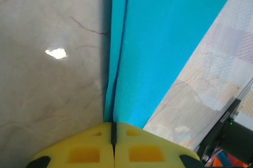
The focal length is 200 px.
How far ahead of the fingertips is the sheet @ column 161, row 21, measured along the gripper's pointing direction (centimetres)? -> 1.1
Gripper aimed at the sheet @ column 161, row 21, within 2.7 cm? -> No
